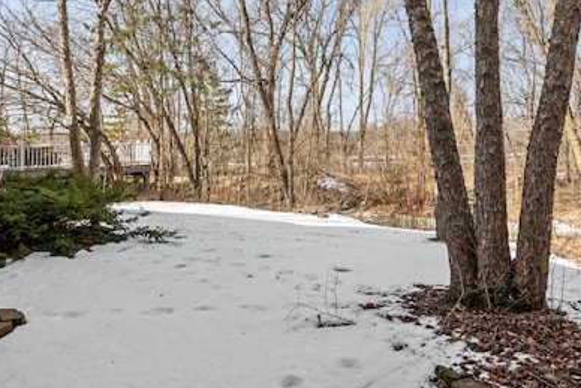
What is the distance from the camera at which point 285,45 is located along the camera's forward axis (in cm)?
1228

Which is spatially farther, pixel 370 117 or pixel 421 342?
pixel 370 117

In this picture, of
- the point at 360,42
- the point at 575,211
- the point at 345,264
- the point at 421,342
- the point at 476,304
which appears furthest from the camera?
the point at 360,42

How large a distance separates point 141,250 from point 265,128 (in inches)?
311

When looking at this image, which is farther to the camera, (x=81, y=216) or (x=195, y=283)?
(x=81, y=216)

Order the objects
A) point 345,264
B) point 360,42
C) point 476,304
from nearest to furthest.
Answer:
point 476,304 < point 345,264 < point 360,42

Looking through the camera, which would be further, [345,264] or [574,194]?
[574,194]

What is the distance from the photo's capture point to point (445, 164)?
118 inches

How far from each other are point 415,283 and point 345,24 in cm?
1098

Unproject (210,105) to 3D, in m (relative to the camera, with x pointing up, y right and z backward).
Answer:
(2.43, -2.15, -12.05)

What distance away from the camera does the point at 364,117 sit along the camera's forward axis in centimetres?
1539

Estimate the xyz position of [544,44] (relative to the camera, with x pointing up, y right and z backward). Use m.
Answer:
(2.78, 4.73, -7.77)

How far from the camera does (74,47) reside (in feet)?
38.3

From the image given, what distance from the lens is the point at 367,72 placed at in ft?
51.0

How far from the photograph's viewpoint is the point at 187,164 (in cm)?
1192

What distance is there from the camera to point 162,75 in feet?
37.7

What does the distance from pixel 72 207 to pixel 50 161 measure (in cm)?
897

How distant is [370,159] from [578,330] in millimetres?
11678

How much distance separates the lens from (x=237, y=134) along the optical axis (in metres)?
12.7

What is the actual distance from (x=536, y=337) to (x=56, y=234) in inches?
169

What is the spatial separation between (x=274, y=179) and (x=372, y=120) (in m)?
5.33

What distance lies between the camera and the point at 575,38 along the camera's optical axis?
2.53 meters

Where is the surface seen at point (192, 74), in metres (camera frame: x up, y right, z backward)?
(3.13, -2.52, -11.47)
